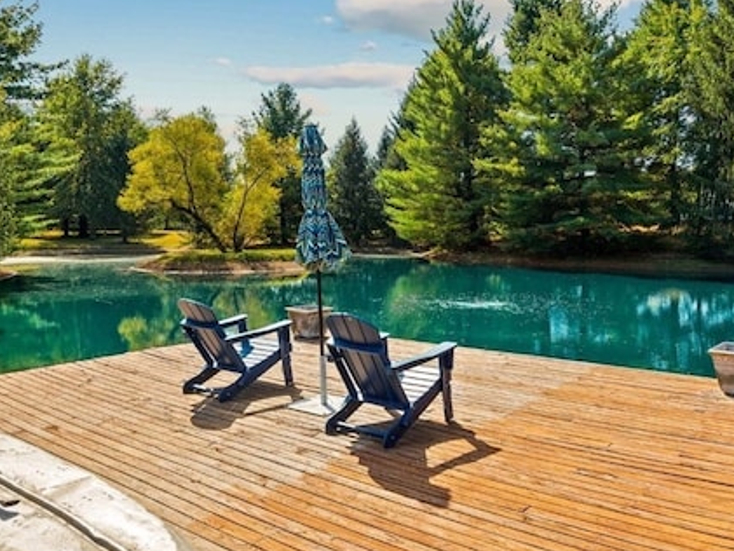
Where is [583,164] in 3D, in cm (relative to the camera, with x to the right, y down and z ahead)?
(787, -403, 2566)

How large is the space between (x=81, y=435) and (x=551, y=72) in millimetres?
23522

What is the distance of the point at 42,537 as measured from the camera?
291 cm

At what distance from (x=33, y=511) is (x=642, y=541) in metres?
2.70

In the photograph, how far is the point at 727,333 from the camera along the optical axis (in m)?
14.2

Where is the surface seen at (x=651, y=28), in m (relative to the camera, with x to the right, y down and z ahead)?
(11.96, -10.37, 29.44)

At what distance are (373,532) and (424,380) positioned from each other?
6.00ft

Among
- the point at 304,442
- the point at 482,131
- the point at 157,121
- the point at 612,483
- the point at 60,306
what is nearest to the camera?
the point at 612,483

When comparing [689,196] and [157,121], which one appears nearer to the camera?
[689,196]

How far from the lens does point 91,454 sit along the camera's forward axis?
4.88 meters

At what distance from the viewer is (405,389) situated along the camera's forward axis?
5.11 metres

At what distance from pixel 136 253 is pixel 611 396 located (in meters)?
31.8

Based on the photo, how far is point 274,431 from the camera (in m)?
5.14

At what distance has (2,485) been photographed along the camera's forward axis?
131 inches

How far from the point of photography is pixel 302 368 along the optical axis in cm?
688

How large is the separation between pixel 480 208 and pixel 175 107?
67.1 feet

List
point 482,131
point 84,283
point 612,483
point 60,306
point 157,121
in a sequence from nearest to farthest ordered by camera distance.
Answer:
1. point 612,483
2. point 60,306
3. point 84,283
4. point 482,131
5. point 157,121

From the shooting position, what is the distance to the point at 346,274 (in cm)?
2643

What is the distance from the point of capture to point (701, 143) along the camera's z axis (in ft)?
84.2

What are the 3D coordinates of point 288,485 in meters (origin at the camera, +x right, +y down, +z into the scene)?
(-0.45, 1.21, 4.17)

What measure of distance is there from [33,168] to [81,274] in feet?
13.5

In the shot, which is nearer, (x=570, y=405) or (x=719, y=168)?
(x=570, y=405)

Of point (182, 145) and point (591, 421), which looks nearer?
point (591, 421)
